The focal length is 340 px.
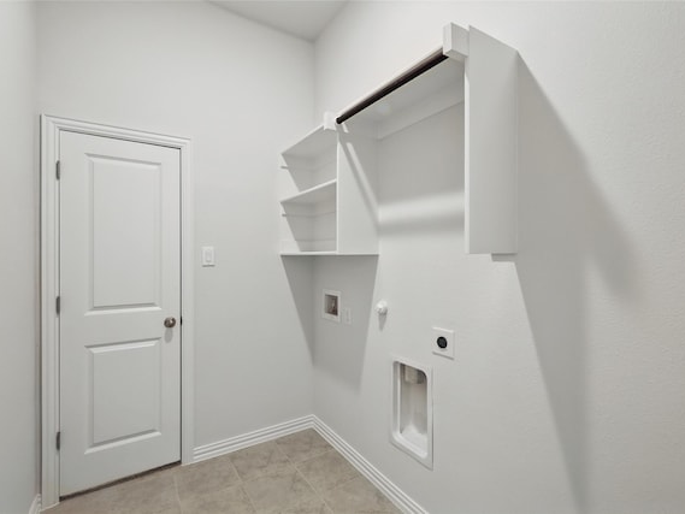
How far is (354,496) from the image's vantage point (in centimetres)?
184

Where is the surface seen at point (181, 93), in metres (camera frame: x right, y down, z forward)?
(-1.03, -1.04, 2.11)

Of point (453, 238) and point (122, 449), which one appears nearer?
point (453, 238)

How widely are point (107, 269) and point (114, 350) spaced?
48 cm

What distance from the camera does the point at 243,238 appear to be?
2.33m

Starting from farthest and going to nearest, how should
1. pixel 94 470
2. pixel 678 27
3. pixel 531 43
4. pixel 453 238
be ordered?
1. pixel 94 470
2. pixel 453 238
3. pixel 531 43
4. pixel 678 27

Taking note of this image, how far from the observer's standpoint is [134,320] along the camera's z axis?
197cm

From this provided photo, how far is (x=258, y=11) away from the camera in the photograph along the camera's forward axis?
2.29 metres

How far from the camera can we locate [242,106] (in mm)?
2331

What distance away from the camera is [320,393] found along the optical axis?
2.52m

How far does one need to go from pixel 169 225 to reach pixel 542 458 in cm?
215

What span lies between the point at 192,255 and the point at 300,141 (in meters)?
1.01

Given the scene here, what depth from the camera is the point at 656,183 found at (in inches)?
36.1

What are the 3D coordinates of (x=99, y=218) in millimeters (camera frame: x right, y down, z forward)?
(-1369, -217, 1862)

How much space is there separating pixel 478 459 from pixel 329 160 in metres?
1.93

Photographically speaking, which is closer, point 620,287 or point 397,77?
point 620,287

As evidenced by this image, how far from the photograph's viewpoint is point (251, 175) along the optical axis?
2352mm

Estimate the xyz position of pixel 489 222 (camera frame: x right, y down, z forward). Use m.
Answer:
(0.50, -0.12, 1.16)

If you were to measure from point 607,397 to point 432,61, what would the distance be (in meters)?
1.22

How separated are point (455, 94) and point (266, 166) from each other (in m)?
1.42

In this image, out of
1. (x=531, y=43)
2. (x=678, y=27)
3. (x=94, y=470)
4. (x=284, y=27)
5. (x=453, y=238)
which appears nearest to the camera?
(x=678, y=27)

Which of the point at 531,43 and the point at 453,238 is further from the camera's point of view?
the point at 453,238

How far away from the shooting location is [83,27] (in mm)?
1831
